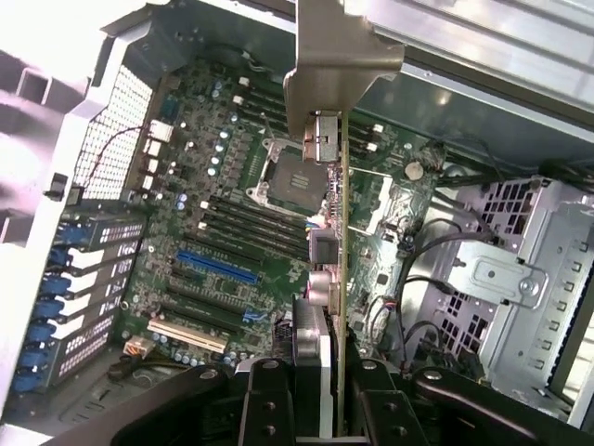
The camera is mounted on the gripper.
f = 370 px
Give me the range from the camera to the square processor socket @ (297, 181). approximately 39.4 centimeters
If you measured straight from the perforated metal drive cage @ (520, 269) to the spot at (126, 288) with a ruler, what would you get? approximately 39.5 centimeters
How far does the spot at (126, 288) lie from the point of view of this shot? approximately 40.0 centimeters
